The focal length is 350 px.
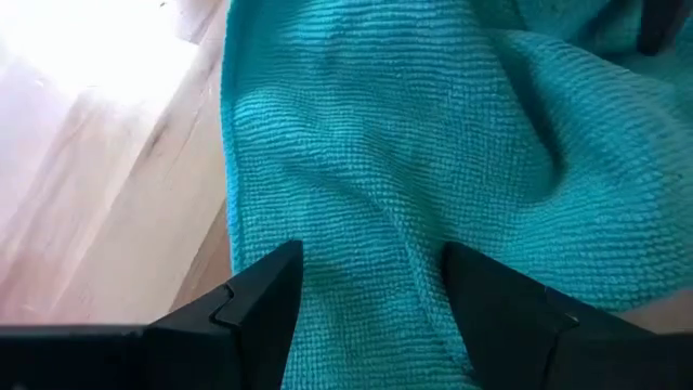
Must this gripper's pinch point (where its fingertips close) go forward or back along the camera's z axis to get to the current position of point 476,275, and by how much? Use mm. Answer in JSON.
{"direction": "back", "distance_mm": 24}

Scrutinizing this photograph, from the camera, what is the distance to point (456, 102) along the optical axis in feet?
0.352

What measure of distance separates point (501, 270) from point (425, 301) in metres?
0.026

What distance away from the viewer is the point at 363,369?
10.1 cm

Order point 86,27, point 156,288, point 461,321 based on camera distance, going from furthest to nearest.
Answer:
point 86,27 > point 156,288 > point 461,321

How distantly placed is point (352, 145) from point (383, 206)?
0.021 metres

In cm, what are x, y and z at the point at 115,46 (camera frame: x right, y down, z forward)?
(-8.9, -5.8, 13.2)

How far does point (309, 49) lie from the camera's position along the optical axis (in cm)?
11.6

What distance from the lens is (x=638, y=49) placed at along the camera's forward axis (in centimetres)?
10.5

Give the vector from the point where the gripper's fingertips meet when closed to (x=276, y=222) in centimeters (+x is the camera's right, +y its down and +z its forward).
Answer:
(-3.3, -1.1, 0.1)

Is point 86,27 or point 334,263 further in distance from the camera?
point 86,27

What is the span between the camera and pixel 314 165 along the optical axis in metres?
0.111

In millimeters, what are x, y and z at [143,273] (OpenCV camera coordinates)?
(-69, 25, 116)

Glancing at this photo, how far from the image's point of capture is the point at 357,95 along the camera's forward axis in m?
0.115

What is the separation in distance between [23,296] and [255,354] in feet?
0.375

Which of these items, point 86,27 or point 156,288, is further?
point 86,27

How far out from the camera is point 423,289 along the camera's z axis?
0.333 feet

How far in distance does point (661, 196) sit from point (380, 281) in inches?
2.99

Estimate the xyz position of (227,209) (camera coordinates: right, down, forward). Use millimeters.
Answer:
(-39, 4, 112)

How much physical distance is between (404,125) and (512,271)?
0.054 m

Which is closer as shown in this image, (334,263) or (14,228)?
(334,263)

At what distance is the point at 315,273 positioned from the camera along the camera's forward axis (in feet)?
0.352

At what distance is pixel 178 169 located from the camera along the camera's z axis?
0.393 feet

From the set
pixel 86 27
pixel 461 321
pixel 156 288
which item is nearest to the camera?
pixel 461 321

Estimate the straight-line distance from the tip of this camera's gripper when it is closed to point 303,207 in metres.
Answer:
0.029

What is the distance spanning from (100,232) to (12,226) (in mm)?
37

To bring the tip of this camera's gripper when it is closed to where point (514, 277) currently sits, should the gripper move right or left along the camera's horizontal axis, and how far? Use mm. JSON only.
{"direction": "right", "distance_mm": 28}
